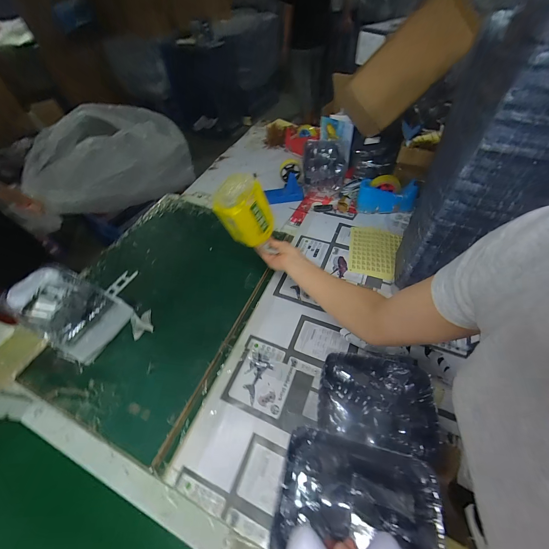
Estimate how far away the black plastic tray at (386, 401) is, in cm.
52.5
